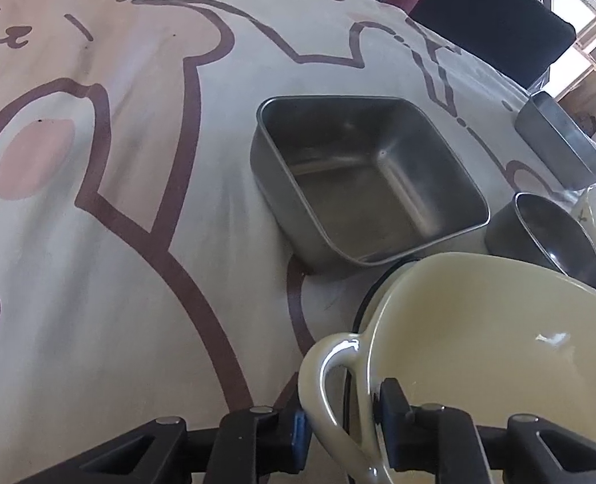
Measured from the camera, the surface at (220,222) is 22.1 cm away.
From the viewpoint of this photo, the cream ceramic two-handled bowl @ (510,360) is 18.9 cm away.
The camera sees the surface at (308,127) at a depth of 25.1 cm.
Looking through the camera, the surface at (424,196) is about 28.2 cm away.
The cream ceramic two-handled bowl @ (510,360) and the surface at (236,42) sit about 29.9 cm from each other.
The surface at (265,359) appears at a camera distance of 19.0 cm.
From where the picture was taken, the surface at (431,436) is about 8.9 cm away.
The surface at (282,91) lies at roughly 30.4 cm from the camera.
